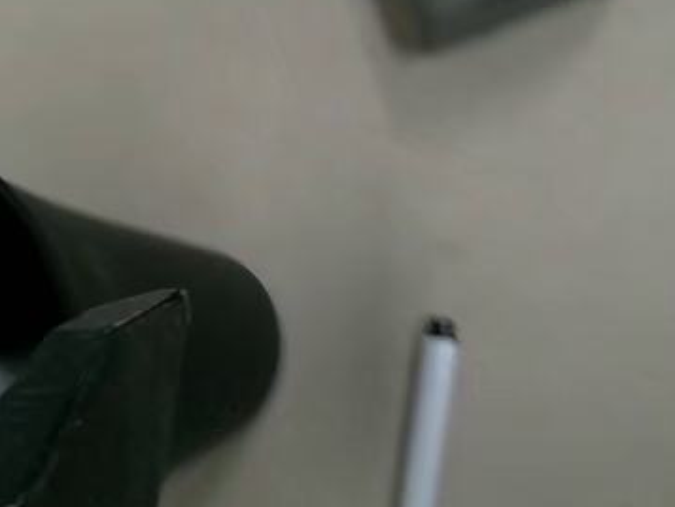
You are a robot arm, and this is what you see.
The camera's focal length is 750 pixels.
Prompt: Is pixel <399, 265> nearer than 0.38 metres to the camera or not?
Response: yes

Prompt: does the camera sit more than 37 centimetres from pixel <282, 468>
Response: no

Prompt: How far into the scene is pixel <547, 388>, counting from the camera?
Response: 0.209 metres, roughly.

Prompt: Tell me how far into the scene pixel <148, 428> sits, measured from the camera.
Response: Maybe 0.089 metres.

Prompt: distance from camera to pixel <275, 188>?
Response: 0.229 metres, roughly.

